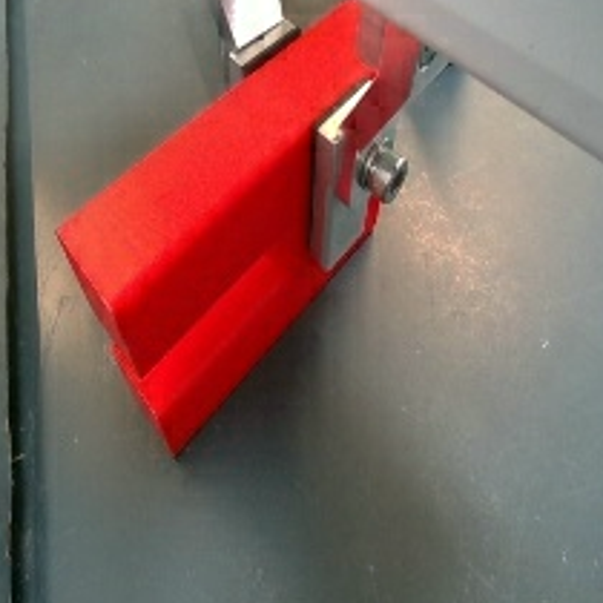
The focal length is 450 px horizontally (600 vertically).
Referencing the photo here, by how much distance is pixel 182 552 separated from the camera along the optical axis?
0.127m

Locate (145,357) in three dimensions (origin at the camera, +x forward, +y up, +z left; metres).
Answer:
(0.109, -0.010, 0.039)

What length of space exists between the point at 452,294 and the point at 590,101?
0.111 m

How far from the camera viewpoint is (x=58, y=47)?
0.237m

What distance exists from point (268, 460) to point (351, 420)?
28mm

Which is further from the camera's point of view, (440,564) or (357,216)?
(357,216)

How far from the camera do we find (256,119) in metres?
0.120

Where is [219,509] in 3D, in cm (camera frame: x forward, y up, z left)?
(13.3, -4.6, 2.4)

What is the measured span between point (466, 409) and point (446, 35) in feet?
0.333

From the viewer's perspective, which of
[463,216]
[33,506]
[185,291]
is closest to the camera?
[185,291]

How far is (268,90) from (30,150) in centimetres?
14.0

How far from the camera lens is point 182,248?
4.02 inches

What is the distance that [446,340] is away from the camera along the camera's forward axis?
0.521ft

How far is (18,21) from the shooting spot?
0.249 m

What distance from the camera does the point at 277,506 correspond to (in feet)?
0.437

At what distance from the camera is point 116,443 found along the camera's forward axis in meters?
0.141

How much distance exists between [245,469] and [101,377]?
56 millimetres

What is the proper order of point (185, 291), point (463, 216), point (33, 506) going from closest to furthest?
1. point (185, 291)
2. point (33, 506)
3. point (463, 216)

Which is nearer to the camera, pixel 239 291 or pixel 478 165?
pixel 239 291

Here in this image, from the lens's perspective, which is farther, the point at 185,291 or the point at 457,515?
the point at 457,515

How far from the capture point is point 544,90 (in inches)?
2.48

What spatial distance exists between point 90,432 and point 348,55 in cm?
12.0

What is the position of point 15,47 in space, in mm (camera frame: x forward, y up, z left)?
(238, 107, 159)
